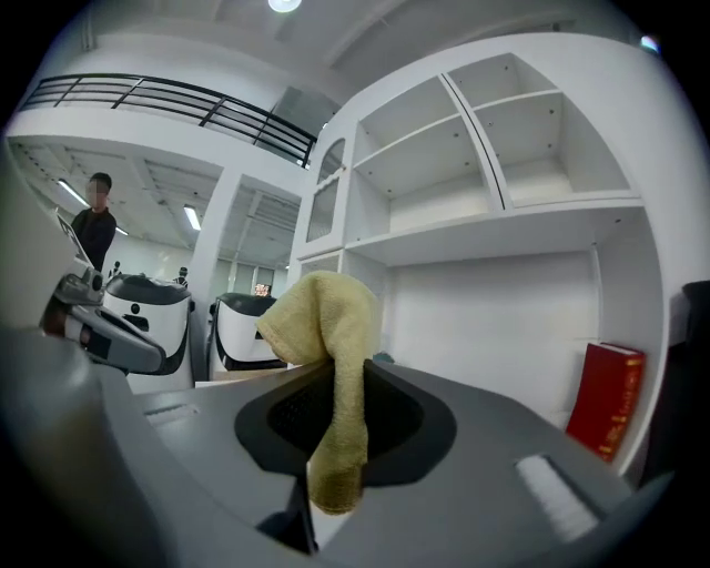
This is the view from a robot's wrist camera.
- how far is point (261, 297) from point (341, 321) in real life
Roughly is fine. Tell me briefly.
- Roughly 44 in.
- Can you tell how far the yellow cloth seen at (350, 383) is from the camera? Roughly is fine. Answer in a sentence.
- The camera is 4 in from the yellow cloth seen at (350, 383).
- Quick one: depth of point (341, 321)? Roughly is fine. Answer in a sentence.
- That's 4 in.
- So how far away from us is point (358, 140) in this picture? Roughly is fine. Answer in a sentence.
- The camera is 23 in from point (358, 140).
- Point (208, 269) further away than point (334, 325)? Answer yes or no.
- Yes
- For my depth test, please say which of point (333, 240) and point (261, 297) is the farther object. Answer in a sentence.
- The more distant is point (261, 297).
